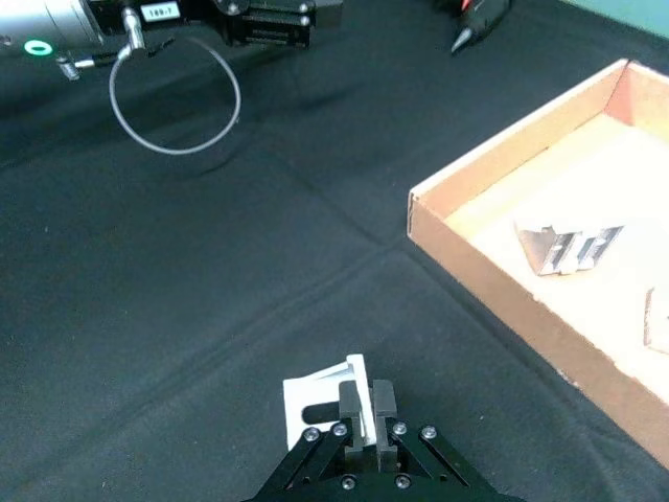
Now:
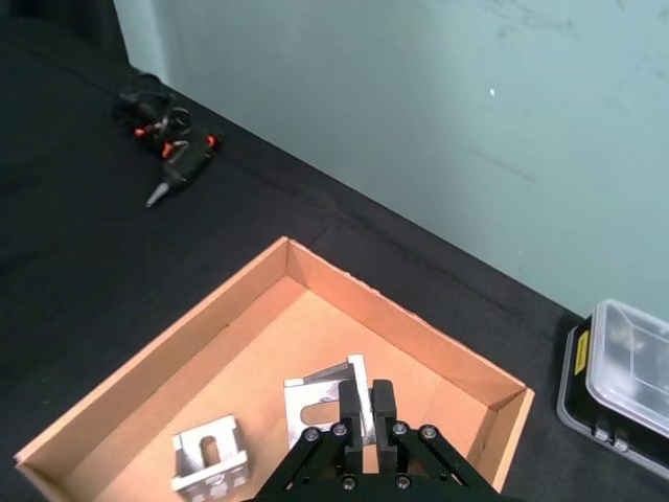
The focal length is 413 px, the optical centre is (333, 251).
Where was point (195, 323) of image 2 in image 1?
[534, 127]
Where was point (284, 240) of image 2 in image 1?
[622, 63]
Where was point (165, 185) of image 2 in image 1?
[469, 31]
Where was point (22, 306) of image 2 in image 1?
[361, 119]
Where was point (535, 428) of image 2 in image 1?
out of view
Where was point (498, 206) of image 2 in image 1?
out of view
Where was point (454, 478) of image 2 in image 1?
on the gripper
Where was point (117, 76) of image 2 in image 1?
out of view
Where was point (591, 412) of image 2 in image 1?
out of view
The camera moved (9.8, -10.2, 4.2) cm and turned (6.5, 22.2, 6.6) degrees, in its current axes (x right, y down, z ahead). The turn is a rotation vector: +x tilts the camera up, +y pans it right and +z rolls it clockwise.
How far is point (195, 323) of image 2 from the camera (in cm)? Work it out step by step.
Match in image 1: (534, 127)
Lens distortion: small
With the camera's turn undone = (534, 127) rotated by (-6.5, -22.2, -6.6) degrees = (347, 175)
Disparity in x = 347 - 195 = 152 px
Pixels from centre = 347 - 333 = 14 px
Depth = (focal length * move right - pixels from centre * move ahead) / disparity = (413 * 9.8 - 14 * 4.2) / 152 = (4047.4 - 58.8) / 152 = 3988.6 / 152 = 26.2 cm
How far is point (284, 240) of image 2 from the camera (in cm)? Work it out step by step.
Match in image 1: (622, 63)
Lens distortion: small
With the camera's turn undone = (622, 63) rotated by (-6.5, -22.2, -6.6) degrees = (405, 123)
Disparity in x = 405 - 284 = 121 px
Pixels from centre = 405 - 333 = 72 px
Depth = (focal length * move right - pixels from centre * move ahead) / disparity = (413 * 9.8 - 72 * 4.2) / 121 = (4047.4 - 302.4) / 121 = 3745 / 121 = 31.0 cm
